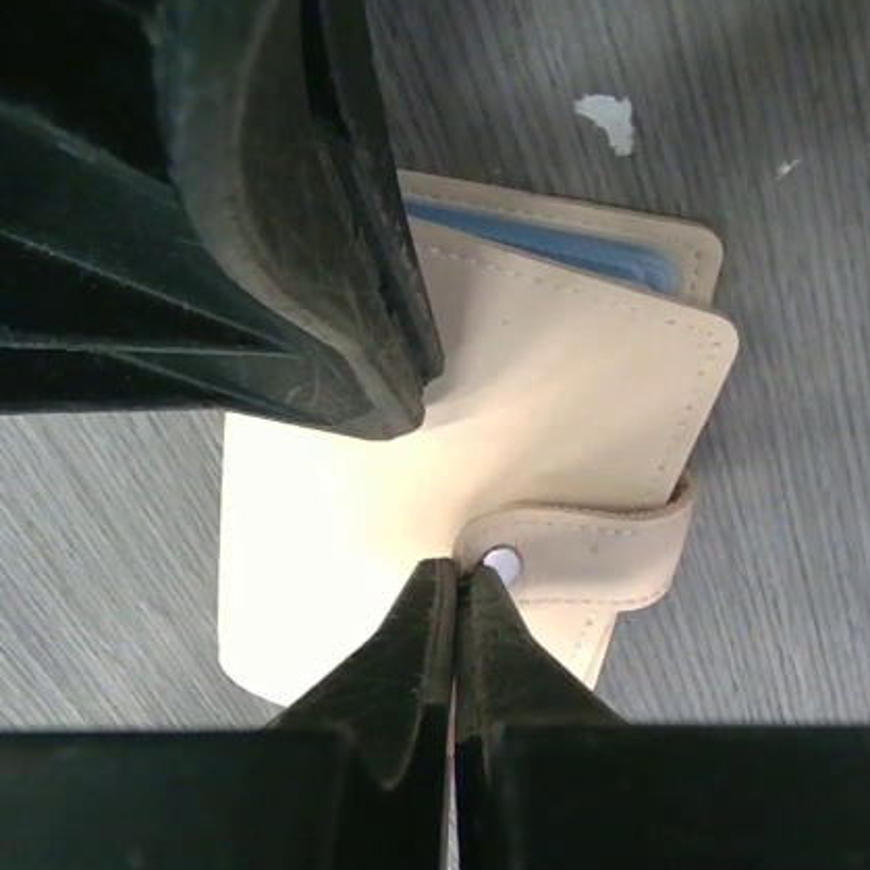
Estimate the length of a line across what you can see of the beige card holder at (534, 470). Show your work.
True size ~ 8.1 cm
Edges: (229, 416), (691, 501)
Size in the image = sqrt((691 - 229)**2 + (501 - 416)**2) = 470 px
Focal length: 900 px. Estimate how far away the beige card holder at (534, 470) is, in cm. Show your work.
Distance from the camera = focal length * true size / size in the image = 900 * 8.1 / 470 = 15.5 cm
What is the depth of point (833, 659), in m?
0.18
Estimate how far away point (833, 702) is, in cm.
18.7
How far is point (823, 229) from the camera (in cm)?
13.7
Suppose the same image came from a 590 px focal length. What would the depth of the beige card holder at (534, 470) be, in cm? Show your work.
Distance from the camera = focal length * true size / size in the image = 590 * 8.1 / 470 = 10.2 cm
